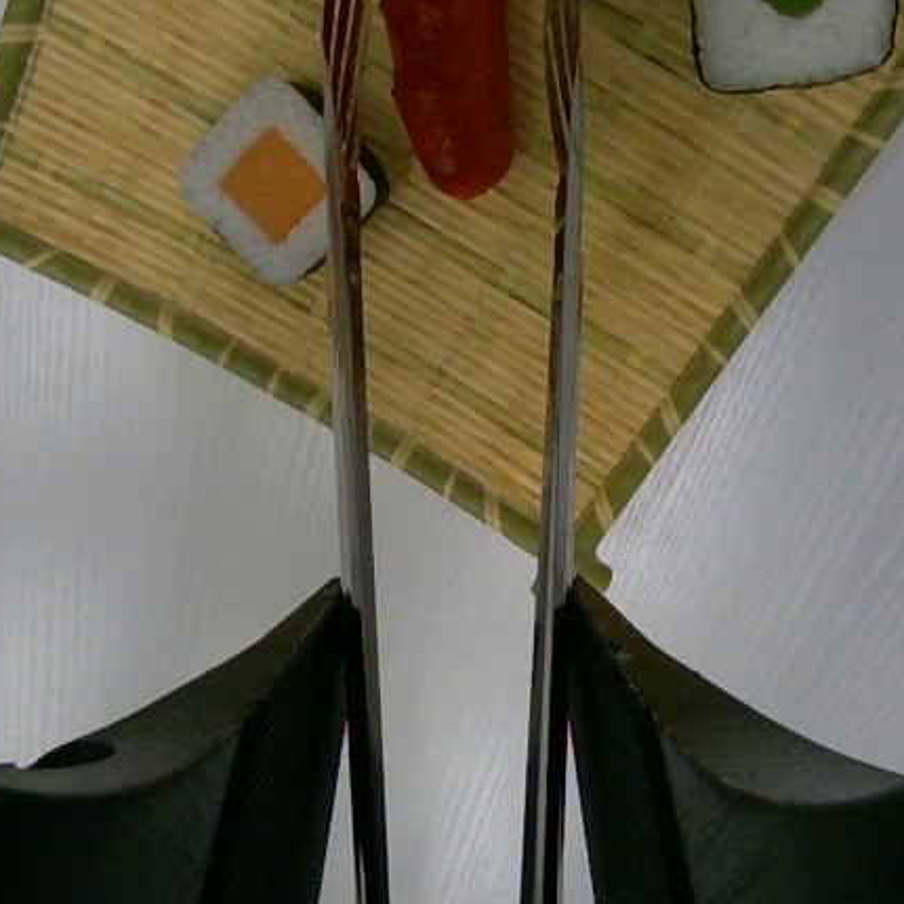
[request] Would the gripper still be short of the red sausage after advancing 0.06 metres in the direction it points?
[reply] yep
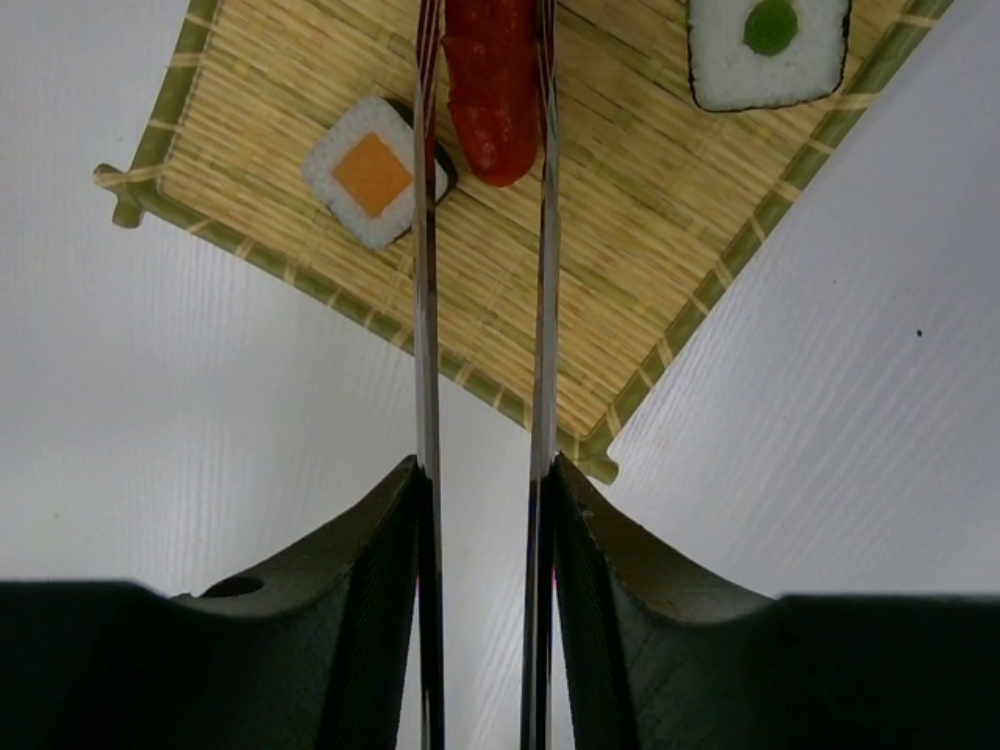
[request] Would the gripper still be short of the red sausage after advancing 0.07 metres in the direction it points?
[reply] yep
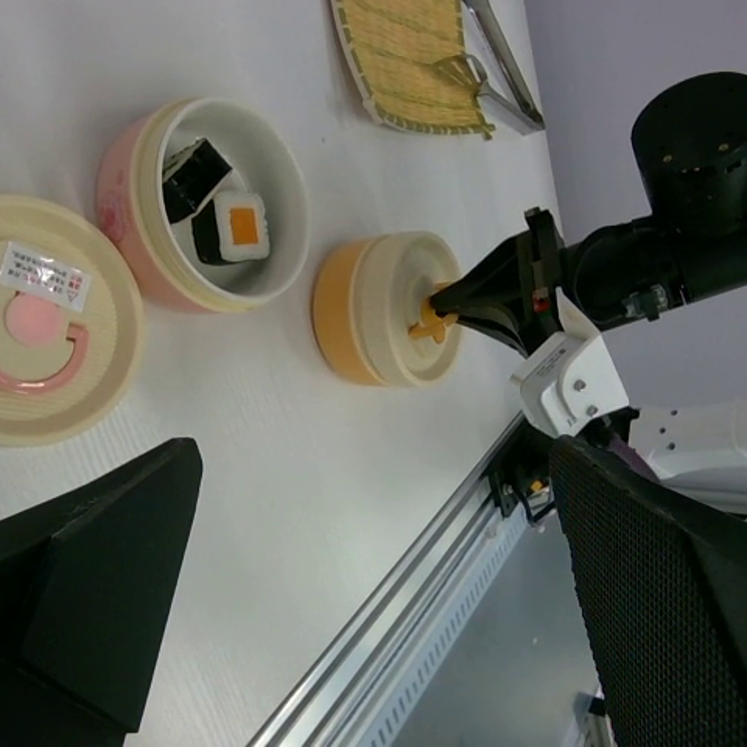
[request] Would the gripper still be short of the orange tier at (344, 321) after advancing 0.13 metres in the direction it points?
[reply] yep
